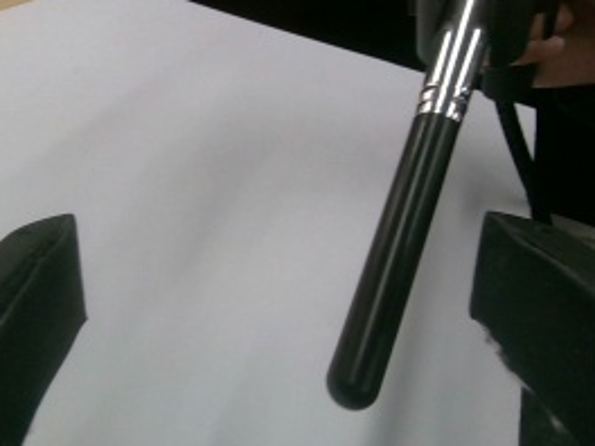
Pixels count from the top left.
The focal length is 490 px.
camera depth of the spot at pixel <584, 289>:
76mm.
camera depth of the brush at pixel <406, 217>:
120mm.
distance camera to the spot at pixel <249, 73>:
437mm.
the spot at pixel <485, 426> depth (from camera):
226mm.
